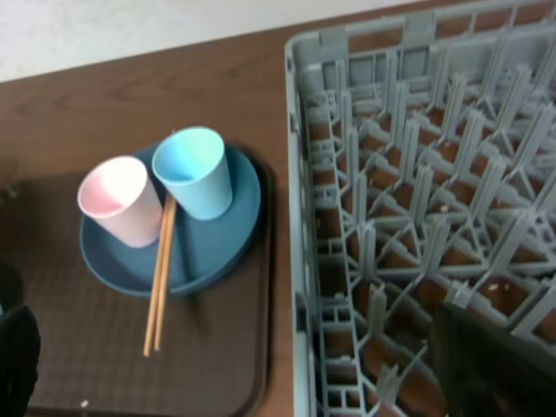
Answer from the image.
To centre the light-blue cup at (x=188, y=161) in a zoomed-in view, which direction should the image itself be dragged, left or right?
Right
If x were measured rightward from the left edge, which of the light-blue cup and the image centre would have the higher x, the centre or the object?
The centre
